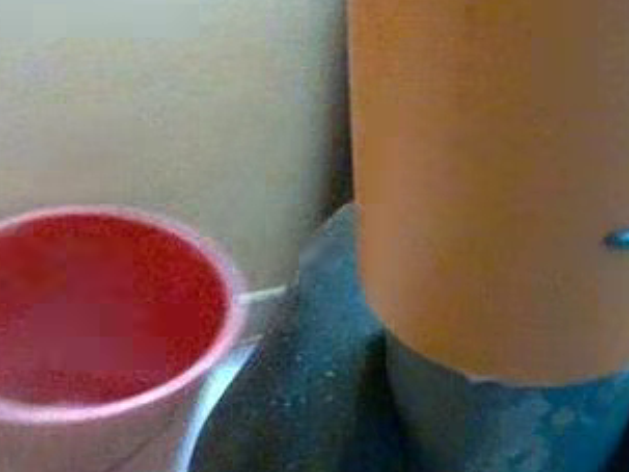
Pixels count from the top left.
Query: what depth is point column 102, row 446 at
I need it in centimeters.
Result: about 74.2 cm
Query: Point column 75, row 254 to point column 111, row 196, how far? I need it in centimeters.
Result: about 7.3 cm
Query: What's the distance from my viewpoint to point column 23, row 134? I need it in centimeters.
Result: about 83.2 cm
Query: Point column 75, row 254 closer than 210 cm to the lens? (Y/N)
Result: Y
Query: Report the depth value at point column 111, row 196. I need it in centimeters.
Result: about 93.1 cm
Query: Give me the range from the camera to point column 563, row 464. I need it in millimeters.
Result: about 64 mm
